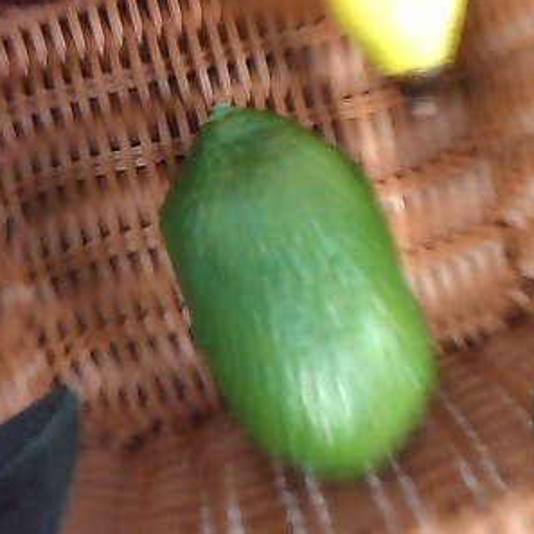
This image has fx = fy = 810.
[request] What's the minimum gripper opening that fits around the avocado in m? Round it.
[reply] 0.05 meters.
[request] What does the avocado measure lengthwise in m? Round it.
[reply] 0.09 meters.
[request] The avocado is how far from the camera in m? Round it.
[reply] 0.16 meters.
